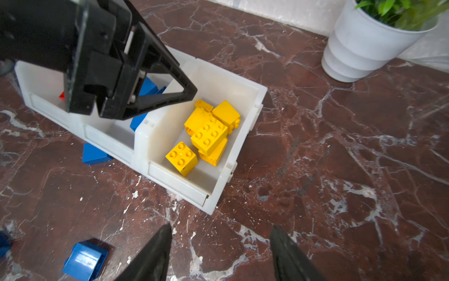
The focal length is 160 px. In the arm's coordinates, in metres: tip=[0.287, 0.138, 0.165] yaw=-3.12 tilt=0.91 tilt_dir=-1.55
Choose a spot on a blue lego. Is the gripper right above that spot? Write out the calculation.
Blue lego: at (83, 264)
Where the gripper would land: (216, 225)
Error right in the image ≈ -0.172 m
Error up in the image ≈ -0.041 m
Image right, in the arm's axes = (cos(yaw), sin(yaw)) = (cos(-3.12), sin(-3.12)) = (-1.000, -0.022)
Image up, in the arm's axes = (-sin(yaw), cos(yaw)) = (0.022, -1.000)
Move = error right × image right + error up × image up = -0.172 × (-1.000, -0.022) + (-0.041) × (0.022, -1.000) = (0.171, 0.045) m
New position = tip + move = (0.287, 0.138) + (0.171, 0.045) = (0.458, 0.183) m
Length of the move = √(0.171² + 0.045²) = 0.177 m
Lined up (within 0.02 m)? 0.177 ≥ 0.02, so no
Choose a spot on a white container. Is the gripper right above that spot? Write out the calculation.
White container: at (363, 43)
Where the gripper would land: (216, 225)
Error right in the image ≈ 0.240 m
Error up in the image ≈ 0.248 m
Image right, in the arm's axes = (cos(yaw), sin(yaw)) = (cos(-3.12), sin(-3.12)) = (-1.000, -0.022)
Image up, in the arm's axes = (-sin(yaw), cos(yaw)) = (0.022, -1.000)
Move = error right × image right + error up × image up = 0.240 × (-1.000, -0.022) + 0.248 × (0.022, -1.000) = (-0.235, -0.253) m
New position = tip + move = (0.287, 0.138) + (-0.235, -0.253) = (0.052, -0.115) m
Length of the move = √((-0.235)² + (-0.253)²) = 0.345 m
Lined up (within 0.02 m)? 0.345 ≥ 0.02, so no
